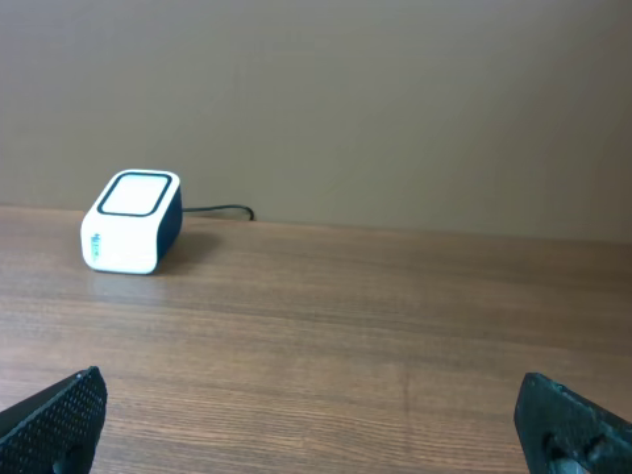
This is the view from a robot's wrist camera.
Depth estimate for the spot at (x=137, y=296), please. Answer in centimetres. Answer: 45.1 centimetres
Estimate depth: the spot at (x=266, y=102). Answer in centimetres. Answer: 57.4 centimetres
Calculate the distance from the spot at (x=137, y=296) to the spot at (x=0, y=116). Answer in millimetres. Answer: 384 millimetres
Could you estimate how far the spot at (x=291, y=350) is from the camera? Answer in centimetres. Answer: 38.6 centimetres
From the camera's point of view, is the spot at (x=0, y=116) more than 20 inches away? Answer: yes
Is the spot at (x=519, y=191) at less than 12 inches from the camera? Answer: no
